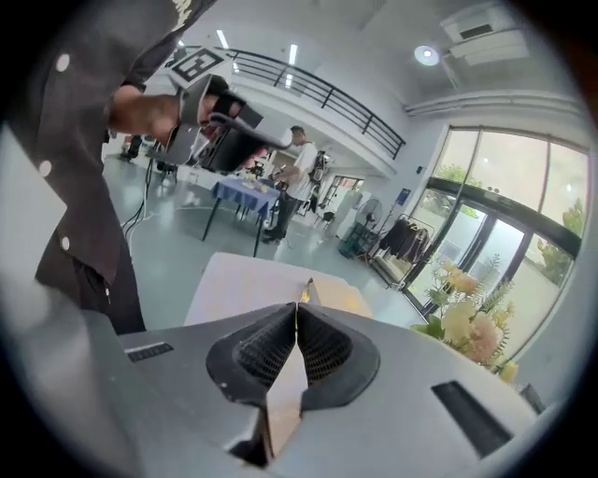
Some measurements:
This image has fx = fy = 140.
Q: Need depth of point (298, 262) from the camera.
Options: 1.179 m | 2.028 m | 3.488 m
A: 2.028 m
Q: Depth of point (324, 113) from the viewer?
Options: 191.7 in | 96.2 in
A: 96.2 in
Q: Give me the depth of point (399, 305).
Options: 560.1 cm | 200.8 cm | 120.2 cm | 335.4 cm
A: 200.8 cm
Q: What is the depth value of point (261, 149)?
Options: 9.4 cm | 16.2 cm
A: 16.2 cm
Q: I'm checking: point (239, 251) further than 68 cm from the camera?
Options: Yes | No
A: Yes
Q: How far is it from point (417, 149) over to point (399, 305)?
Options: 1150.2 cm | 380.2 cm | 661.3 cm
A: 380.2 cm
